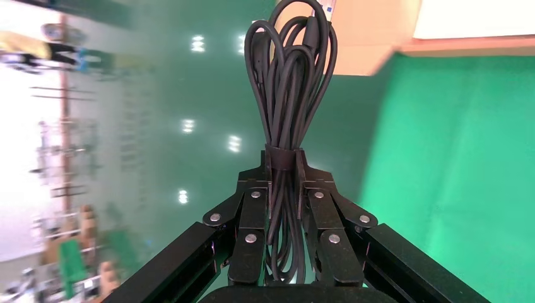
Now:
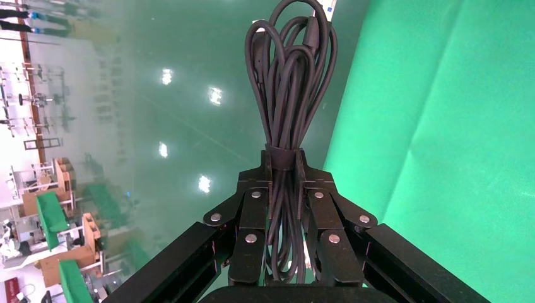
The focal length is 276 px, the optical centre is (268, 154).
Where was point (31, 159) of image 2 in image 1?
[57, 206]
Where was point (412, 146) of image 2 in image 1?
[436, 212]
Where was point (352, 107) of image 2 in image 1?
[376, 174]
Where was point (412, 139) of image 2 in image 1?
[436, 205]
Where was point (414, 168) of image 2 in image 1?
[440, 233]
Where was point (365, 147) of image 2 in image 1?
[391, 211]
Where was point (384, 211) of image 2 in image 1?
hidden
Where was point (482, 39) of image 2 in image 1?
[492, 120]
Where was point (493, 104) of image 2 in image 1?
[509, 177]
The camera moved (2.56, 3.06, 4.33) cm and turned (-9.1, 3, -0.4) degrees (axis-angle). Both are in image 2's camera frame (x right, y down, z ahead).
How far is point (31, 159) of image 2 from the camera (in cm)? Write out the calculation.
Same point in image 1: (57, 206)
Lens distortion: small
Corrected for the turn = (57, 206) rotated by (9.1, -3, 0.4) degrees = (37, 161)
Disparity in x = 37 - 31 = 6 px, too small to triangulate
Depth: about 325.3 cm
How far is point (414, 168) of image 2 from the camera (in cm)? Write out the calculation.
Same point in image 1: (440, 233)
Lens distortion: small
Corrected for the turn = (440, 233) rotated by (9.1, -3, 0.4) degrees = (415, 187)
Disparity in y = 187 - 168 = 19 px
Pixels from centre = 187 - 154 = 33 px
Depth = (focal length * move down - pixels from centre * move ahead) / disparity = (276 * 3.06 - 33 * 4.33) / 19 = (844.56 - 142.89) / 19 = 701.67 / 19 = 36.9 cm
